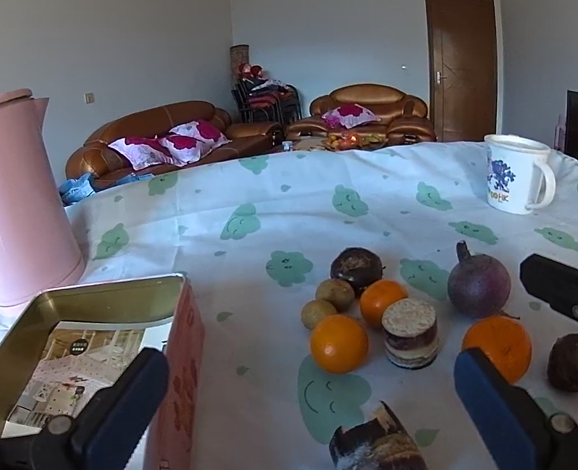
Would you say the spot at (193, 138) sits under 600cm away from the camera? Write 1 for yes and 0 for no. 1
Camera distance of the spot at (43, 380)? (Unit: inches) Roughly 7.9in.
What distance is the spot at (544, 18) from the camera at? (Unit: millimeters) Somewhere near 2012mm.
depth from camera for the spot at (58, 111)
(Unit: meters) Approximately 2.127m.
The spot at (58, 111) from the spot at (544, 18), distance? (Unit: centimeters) 419.1cm or so.
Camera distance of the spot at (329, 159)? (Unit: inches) Its depth is about 18.9in.
